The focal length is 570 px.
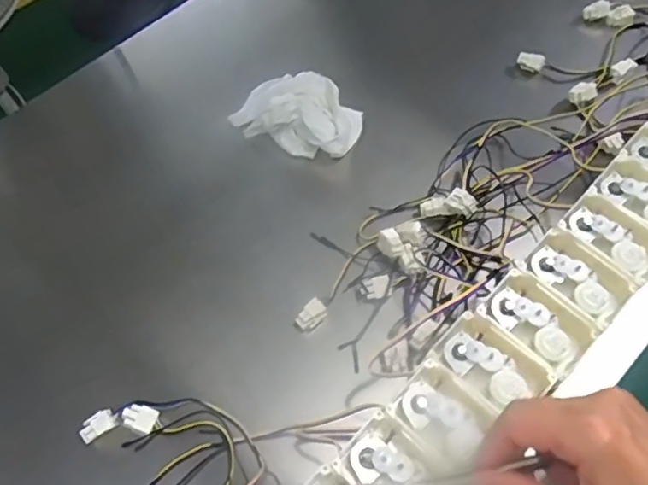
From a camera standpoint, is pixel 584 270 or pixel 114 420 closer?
pixel 584 270

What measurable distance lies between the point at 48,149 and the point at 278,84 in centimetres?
48.8

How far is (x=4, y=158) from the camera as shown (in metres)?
0.97

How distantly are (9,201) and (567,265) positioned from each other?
0.91m

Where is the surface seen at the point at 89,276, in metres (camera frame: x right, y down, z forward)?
(-0.437, 0.063, 1.058)

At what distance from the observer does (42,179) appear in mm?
989

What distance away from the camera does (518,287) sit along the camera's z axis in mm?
452

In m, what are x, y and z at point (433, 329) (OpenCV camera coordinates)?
(0.110, 0.087, 0.569)

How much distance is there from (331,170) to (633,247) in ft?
1.28

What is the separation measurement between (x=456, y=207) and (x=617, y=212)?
7.60 inches

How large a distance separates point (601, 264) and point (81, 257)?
2.872 ft

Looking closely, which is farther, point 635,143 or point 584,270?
point 635,143

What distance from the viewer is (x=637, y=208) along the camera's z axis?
1.575 feet

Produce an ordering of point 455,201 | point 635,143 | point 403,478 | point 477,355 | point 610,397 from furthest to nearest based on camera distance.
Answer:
point 455,201 > point 635,143 > point 477,355 > point 403,478 > point 610,397

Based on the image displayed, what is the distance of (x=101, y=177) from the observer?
1.01m

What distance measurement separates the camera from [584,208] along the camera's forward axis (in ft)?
1.57

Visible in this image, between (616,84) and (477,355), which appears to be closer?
(477,355)

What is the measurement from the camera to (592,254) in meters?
0.45

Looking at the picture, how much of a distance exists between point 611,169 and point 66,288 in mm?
906

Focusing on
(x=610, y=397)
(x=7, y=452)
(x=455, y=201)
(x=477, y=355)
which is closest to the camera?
(x=610, y=397)

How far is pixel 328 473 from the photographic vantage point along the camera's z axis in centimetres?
37.8

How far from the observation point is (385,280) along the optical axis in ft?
1.99

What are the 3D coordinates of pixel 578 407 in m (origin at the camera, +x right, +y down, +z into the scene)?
(0.131, 0.085, 0.293)
